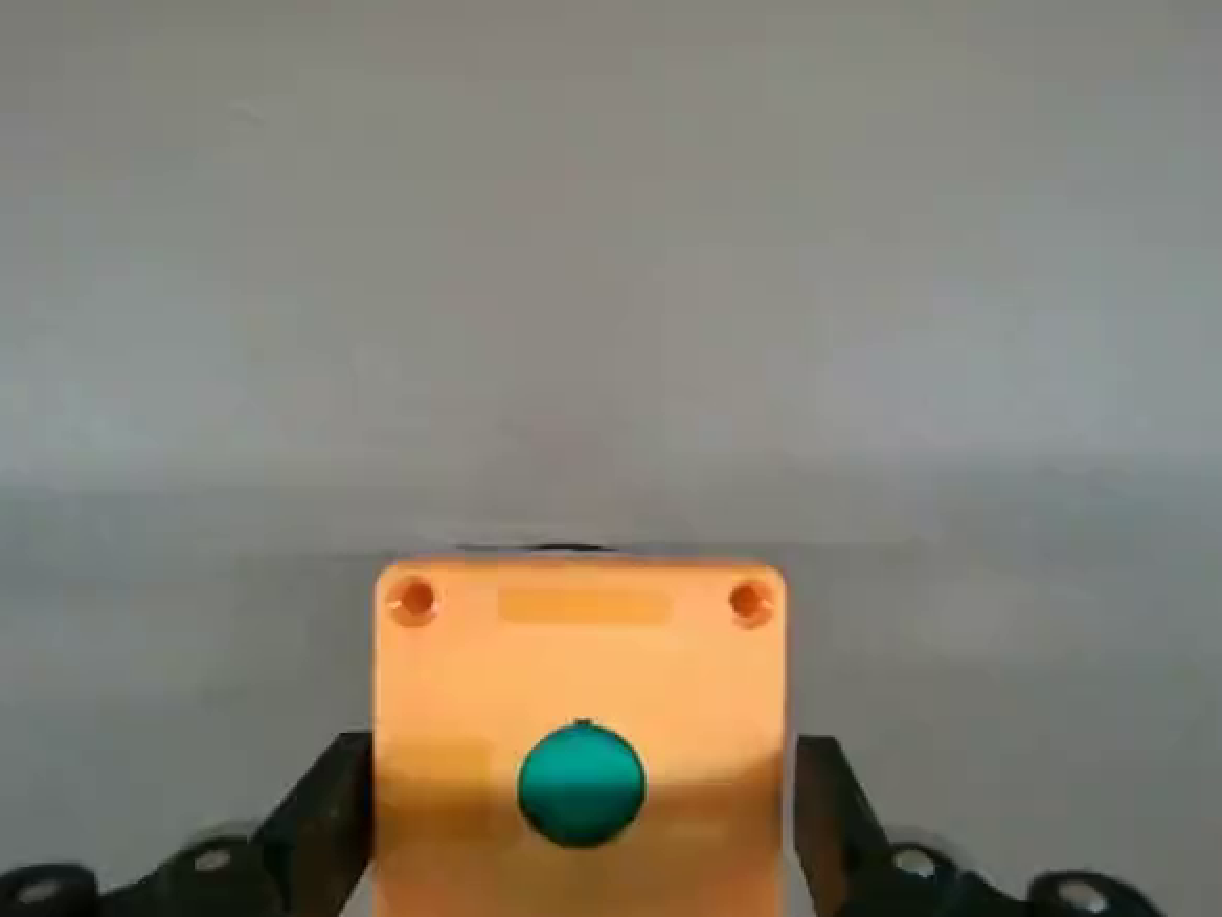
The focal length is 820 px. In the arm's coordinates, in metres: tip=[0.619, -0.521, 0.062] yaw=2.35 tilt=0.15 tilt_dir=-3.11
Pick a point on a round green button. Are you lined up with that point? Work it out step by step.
Round green button: at (582, 775)
Spot straight below the gripper: (592, 756)
Error right in the image ≈ -0.002 m
Error up in the image ≈ 0.002 m
Image right, in the arm's axes = (cos(yaw), sin(yaw)) = (cos(2.35), sin(2.35)) = (-0.703, 0.711)
Image up, in the arm's axes = (-sin(yaw), cos(yaw)) = (-0.711, -0.703)
Move = error right × image right + error up × image up = -0.002 × (-0.703, 0.711) + 0.002 × (-0.711, -0.703) = (0.000, -0.003) m
Target = tip + move = (0.619, -0.521) + (0.000, -0.003) = (0.619, -0.524) m
Distance to move = √(0.000² + (-0.003)²) = 0.003 m
Lined up (within 0.02 m)? 0.003 < 0.02, so yes
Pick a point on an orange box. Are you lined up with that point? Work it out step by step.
Orange box: at (635, 664)
Spot straight below the gripper: (592, 756)
Error right in the image ≈ 0.007 m
Error up in the image ≈ 0.021 m
Image right, in the arm's axes = (cos(yaw), sin(yaw)) = (cos(2.35), sin(2.35)) = (-0.703, 0.711)
Image up, in the arm's axes = (-sin(yaw), cos(yaw)) = (-0.711, -0.703)
Move = error right × image right + error up × image up = 0.007 × (-0.703, 0.711) + 0.021 × (-0.711, -0.703) = (-0.020, -0.010) m
Target = tip + move = (0.619, -0.521) + (-0.020, -0.010) = (0.599, -0.531) m
Distance to move = √((-0.020)² + (-0.010)²) = 0.022 m
Lined up (within 0.02 m)? 0.022 ≥ 0.02, so no
